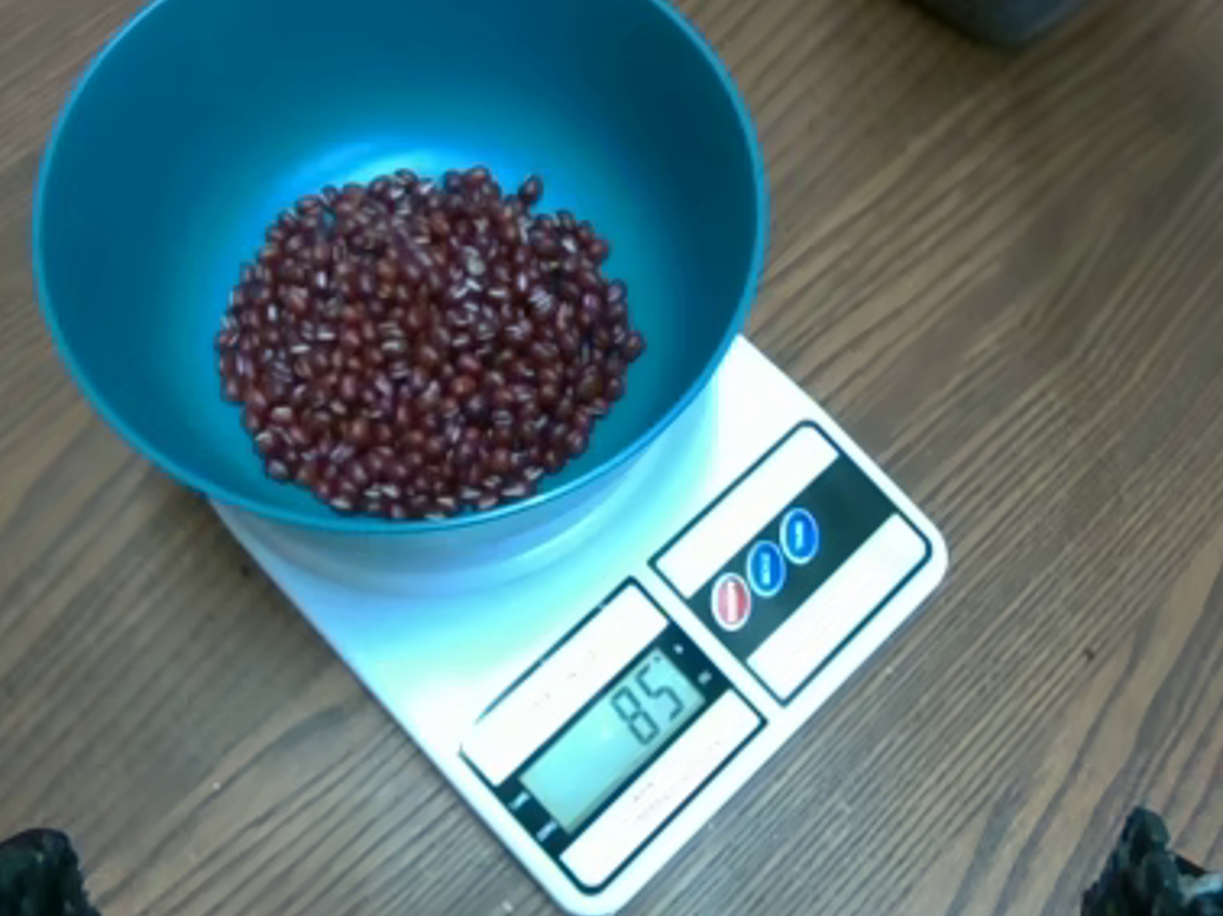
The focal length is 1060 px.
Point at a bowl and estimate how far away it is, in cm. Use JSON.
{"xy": [347, 59], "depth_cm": 28.9}
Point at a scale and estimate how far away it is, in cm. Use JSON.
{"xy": [606, 645], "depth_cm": 28.9}
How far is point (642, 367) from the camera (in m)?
0.288
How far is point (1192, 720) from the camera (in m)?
0.310
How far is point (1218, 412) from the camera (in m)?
0.346
